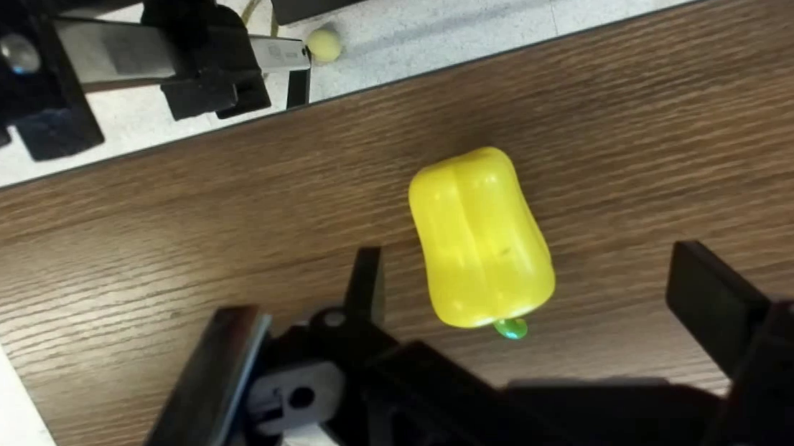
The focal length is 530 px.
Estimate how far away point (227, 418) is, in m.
0.085
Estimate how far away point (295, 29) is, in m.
0.848
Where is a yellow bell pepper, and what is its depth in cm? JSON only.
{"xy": [483, 242], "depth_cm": 16.3}
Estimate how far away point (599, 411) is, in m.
0.089
